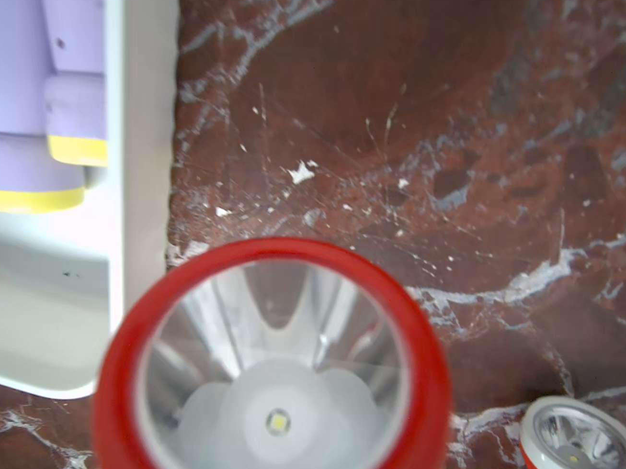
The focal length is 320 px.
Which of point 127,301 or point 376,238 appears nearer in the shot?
point 127,301

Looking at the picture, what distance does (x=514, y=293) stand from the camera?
18.5 cm

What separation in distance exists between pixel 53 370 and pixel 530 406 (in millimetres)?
267

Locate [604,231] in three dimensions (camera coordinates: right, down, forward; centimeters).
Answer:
(14.0, -0.1, 17.2)

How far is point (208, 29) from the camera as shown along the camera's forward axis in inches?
6.07

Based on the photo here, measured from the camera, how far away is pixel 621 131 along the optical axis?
0.519 ft

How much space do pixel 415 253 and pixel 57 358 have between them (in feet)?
0.67

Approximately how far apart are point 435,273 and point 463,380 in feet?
0.23

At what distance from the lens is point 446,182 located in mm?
170

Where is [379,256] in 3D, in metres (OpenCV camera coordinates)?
(0.036, 0.012, 0.184)

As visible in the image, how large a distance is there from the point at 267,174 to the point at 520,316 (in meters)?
0.16

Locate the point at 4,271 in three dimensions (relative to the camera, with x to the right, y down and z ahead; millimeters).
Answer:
(-210, 23, 199)

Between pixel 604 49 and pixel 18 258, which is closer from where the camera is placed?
pixel 604 49

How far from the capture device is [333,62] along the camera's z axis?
156 millimetres

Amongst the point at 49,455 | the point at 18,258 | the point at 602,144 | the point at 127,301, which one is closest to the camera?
the point at 127,301

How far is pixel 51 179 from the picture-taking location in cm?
14.4

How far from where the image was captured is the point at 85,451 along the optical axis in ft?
0.85

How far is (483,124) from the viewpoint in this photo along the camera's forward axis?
0.16m

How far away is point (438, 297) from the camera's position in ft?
0.62

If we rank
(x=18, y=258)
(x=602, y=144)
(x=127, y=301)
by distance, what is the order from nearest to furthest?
(x=127, y=301) < (x=602, y=144) < (x=18, y=258)

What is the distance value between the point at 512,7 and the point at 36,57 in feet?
0.68

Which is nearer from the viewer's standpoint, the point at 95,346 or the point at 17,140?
the point at 17,140

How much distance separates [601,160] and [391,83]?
0.330 feet
